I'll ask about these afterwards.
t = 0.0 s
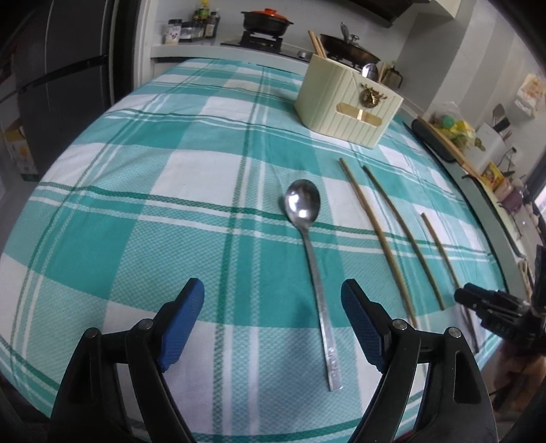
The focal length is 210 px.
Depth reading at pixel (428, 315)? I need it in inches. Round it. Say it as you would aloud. six inches
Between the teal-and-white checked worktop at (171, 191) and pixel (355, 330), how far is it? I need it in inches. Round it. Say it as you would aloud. seven inches
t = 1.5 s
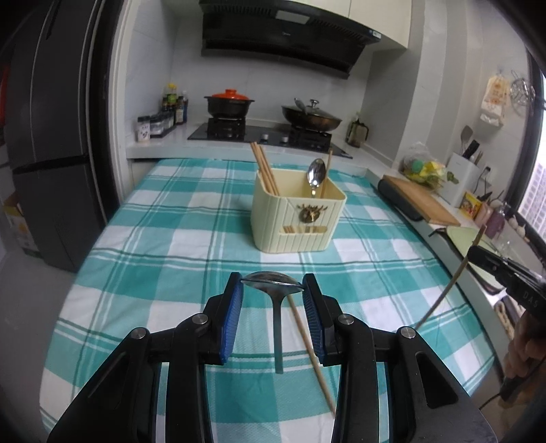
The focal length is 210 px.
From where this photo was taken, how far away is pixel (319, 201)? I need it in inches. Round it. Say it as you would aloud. fourteen inches
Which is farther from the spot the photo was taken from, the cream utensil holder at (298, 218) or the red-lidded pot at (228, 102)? the red-lidded pot
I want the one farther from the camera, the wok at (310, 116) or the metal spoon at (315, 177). the wok
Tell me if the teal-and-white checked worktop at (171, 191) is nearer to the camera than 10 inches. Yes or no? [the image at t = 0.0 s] yes
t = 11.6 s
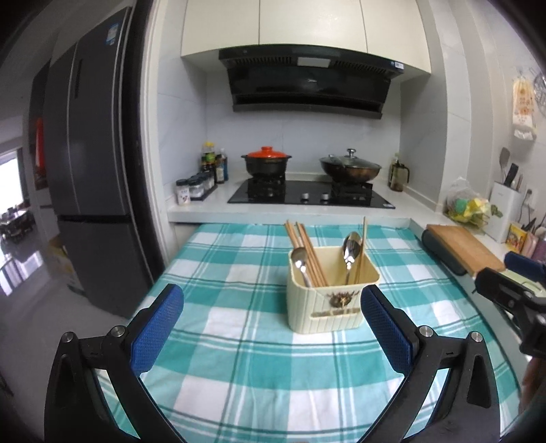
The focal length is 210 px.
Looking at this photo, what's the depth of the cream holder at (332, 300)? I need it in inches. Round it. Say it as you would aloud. thirteen inches
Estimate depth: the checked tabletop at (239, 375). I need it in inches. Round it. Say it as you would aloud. eleven inches
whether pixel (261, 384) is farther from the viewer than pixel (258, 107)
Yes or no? no
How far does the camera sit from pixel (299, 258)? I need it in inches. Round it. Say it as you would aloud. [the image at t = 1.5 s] sixteen inches
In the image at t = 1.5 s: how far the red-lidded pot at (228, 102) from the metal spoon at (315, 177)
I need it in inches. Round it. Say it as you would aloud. twenty-six inches
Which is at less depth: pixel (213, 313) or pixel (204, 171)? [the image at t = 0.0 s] pixel (213, 313)
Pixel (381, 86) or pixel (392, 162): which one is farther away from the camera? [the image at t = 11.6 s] pixel (392, 162)
